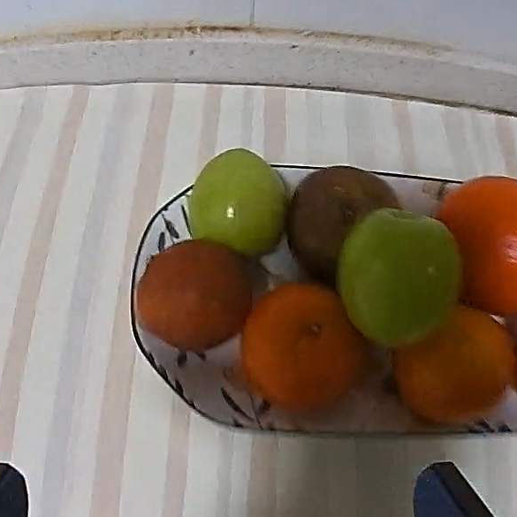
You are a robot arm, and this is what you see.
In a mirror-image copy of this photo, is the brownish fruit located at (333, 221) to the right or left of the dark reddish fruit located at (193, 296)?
left

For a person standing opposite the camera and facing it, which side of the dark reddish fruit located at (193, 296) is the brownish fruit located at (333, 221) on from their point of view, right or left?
left

